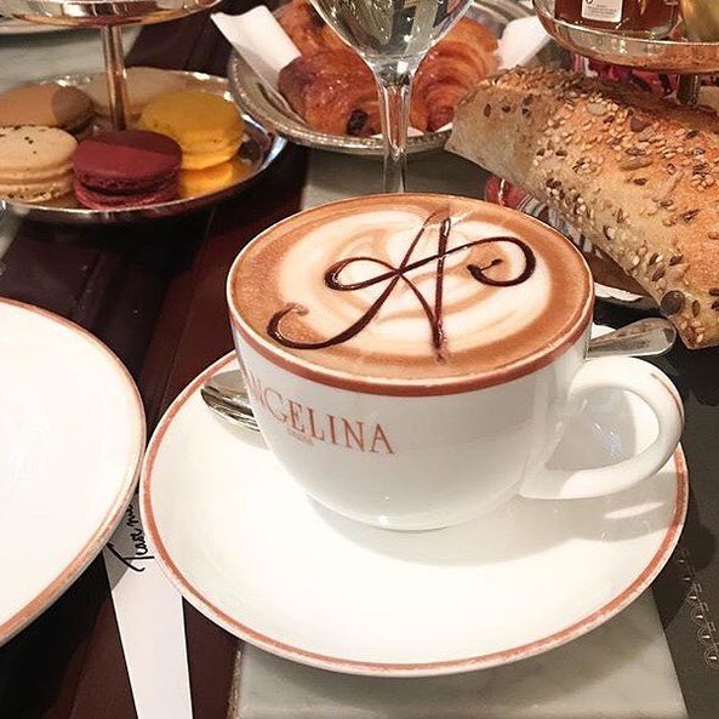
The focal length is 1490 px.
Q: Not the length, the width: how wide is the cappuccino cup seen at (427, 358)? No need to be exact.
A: Roughly 4 in
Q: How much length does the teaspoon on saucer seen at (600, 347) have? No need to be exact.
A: Roughly 6 in
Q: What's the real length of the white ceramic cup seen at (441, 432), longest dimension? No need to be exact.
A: Roughly 4 in
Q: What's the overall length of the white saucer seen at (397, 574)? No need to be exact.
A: Roughly 6 in
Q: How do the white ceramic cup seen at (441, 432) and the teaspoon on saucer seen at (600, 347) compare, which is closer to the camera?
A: The white ceramic cup
